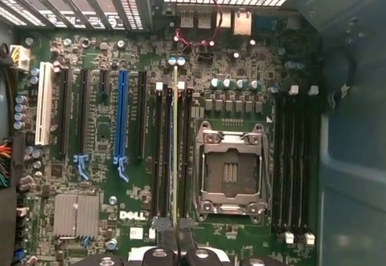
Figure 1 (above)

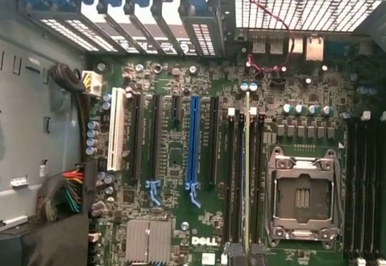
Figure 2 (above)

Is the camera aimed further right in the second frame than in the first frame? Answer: no
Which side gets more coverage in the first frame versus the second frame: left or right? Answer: right
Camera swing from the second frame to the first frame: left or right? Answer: right
